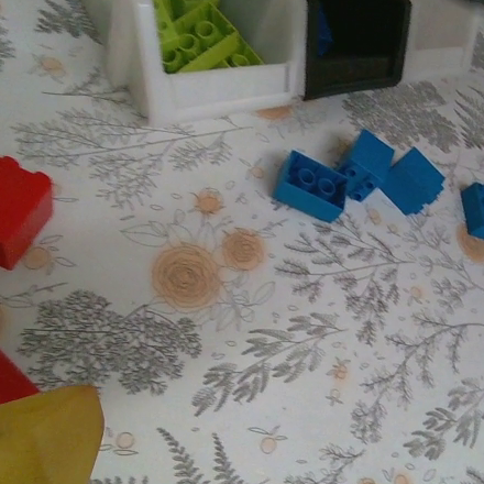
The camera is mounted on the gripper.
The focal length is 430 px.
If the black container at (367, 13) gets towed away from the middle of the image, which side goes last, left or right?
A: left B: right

A

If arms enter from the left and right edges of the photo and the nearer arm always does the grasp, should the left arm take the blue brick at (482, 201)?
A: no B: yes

A

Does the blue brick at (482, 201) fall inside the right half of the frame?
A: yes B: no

A

